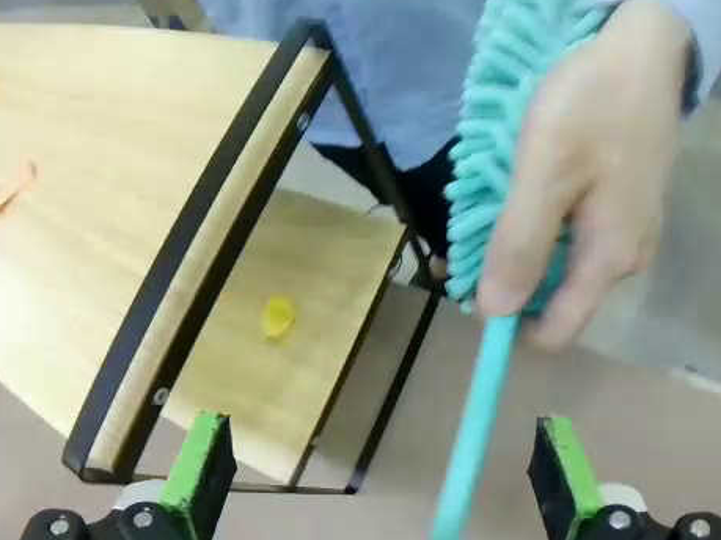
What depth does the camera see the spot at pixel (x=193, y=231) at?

Approx. 0.20 meters

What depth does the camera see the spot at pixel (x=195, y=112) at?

Approx. 0.24 meters

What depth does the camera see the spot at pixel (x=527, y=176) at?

Approx. 0.20 meters

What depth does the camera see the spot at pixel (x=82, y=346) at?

Approx. 0.21 meters

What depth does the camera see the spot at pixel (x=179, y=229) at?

Approx. 0.20 meters

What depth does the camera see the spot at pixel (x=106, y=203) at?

Approx. 0.24 meters

